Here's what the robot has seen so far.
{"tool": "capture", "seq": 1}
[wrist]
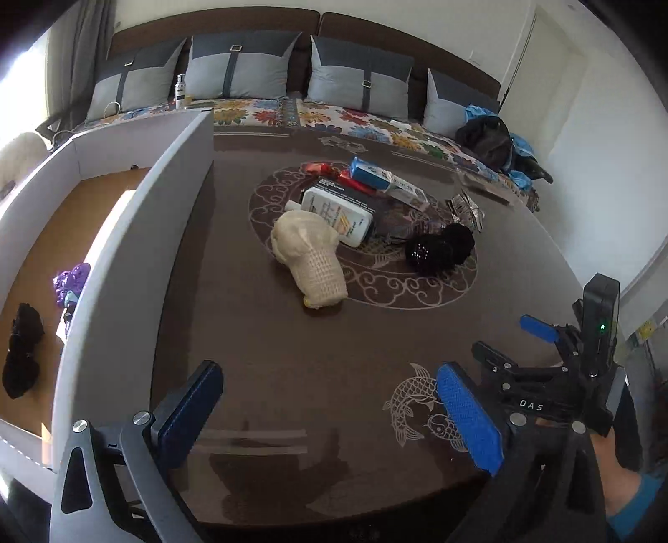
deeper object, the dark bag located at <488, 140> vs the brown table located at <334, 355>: the dark bag
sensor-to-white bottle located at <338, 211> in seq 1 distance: 28.8cm
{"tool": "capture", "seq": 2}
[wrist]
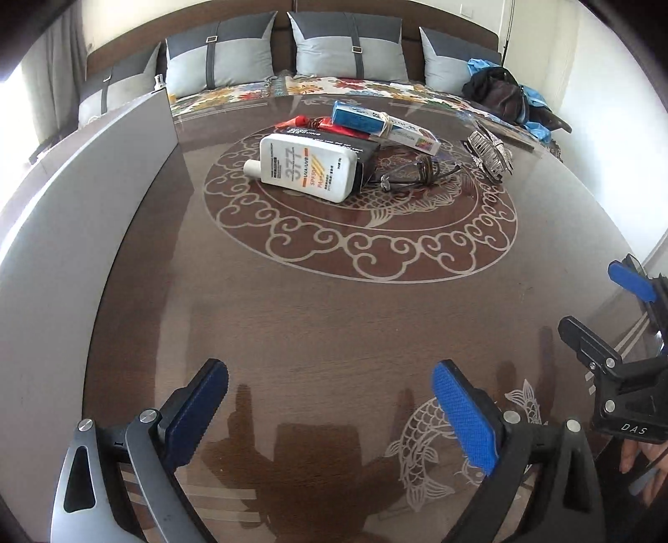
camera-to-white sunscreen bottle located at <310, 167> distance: 19.7cm
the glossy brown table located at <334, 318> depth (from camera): 15.4cm
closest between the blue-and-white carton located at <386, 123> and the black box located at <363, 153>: the black box
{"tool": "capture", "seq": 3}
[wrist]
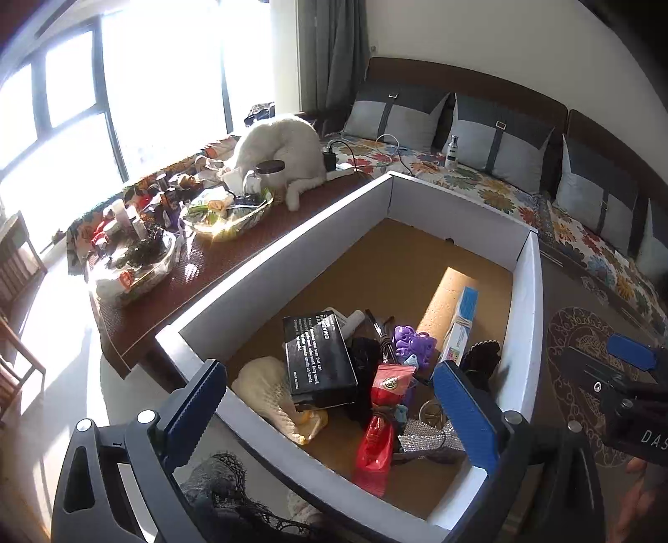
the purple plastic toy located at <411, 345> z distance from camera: 28.5cm
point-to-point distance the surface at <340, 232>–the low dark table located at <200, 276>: 32.5cm
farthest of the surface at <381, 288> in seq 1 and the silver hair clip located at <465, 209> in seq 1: the silver hair clip located at <465, 209> in seq 1
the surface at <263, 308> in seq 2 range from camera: 15.6cm
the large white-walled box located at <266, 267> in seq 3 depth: 28.5cm
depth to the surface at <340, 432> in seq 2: 11.7cm
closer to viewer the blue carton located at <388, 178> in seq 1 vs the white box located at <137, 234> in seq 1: the white box
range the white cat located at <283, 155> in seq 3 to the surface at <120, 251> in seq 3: 53.8cm
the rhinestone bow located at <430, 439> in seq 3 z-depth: 19.3cm
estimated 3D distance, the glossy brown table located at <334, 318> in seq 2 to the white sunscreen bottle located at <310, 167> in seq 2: 12.7cm
